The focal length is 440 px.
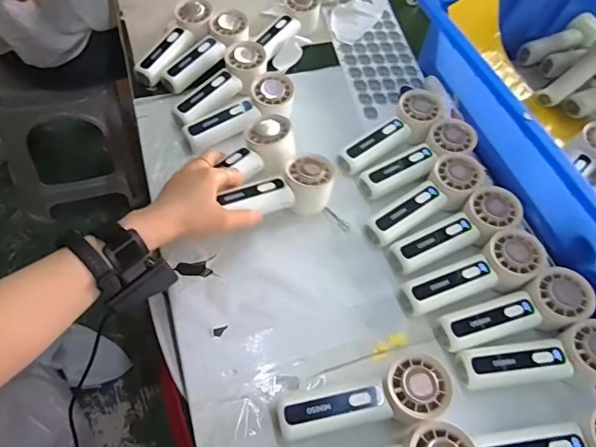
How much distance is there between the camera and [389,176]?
0.562 metres

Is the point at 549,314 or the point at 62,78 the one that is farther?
the point at 62,78

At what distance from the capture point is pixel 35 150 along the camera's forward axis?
1.528 metres

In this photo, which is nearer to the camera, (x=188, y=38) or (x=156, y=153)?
(x=156, y=153)

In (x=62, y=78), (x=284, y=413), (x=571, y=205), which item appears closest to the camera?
(x=284, y=413)

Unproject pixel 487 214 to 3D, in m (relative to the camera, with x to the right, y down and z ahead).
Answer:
(0.215, -0.011, 0.526)

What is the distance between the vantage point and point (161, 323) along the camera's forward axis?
18.66 inches

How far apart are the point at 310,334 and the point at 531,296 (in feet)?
0.775

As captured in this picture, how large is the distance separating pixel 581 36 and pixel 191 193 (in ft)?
2.471

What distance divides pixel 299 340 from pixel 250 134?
247 mm

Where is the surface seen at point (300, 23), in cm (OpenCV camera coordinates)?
(0.3, -31.8, 69.9)

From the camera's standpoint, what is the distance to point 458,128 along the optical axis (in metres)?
0.594

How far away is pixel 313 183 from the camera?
19.49 inches

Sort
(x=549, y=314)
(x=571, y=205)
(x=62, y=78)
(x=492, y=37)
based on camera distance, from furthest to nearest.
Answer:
(x=62, y=78), (x=492, y=37), (x=571, y=205), (x=549, y=314)

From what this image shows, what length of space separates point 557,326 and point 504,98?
28.4 centimetres

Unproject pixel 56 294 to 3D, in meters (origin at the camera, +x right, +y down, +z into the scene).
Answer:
(-0.208, 0.061, 0.368)

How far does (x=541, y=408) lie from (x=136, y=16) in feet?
2.485

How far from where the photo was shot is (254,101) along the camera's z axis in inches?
22.84

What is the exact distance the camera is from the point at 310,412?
15.91 inches

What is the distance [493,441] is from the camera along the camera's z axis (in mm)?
424

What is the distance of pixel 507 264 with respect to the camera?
0.501 meters

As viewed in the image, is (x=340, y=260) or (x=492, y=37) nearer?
(x=340, y=260)

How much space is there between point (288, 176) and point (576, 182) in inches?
12.83
